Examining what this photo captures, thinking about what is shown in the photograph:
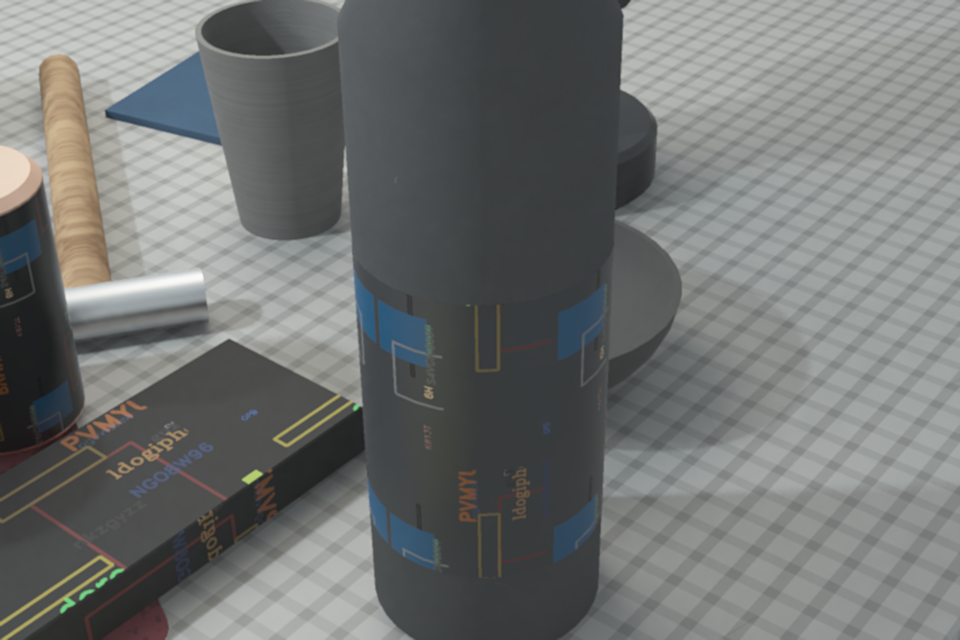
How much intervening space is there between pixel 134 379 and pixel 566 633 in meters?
0.254

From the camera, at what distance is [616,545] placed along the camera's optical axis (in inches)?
23.96

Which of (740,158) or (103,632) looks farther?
(740,158)

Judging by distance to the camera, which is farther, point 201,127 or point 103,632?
point 201,127

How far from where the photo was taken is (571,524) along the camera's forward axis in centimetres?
53.9

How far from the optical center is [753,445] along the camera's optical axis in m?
0.661

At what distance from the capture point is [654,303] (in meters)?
0.706

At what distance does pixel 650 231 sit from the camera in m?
0.814

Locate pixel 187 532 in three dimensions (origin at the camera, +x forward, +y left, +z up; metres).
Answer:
(0.584, 0.113, -0.082)

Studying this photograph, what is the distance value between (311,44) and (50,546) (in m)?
0.338

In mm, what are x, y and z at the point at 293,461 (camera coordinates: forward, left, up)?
(621, 76, -58)

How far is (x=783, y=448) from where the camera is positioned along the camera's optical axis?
25.94 inches

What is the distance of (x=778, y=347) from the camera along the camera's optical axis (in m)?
0.722

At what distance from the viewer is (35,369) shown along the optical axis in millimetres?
640

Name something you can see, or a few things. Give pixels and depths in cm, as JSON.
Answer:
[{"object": "cup", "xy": [278, 112], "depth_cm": 75.9}]

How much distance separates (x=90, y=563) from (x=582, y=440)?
0.632ft

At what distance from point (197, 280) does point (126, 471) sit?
142 mm

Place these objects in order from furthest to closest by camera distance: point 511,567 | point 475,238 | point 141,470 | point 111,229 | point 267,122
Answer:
point 111,229 > point 267,122 > point 141,470 > point 511,567 > point 475,238
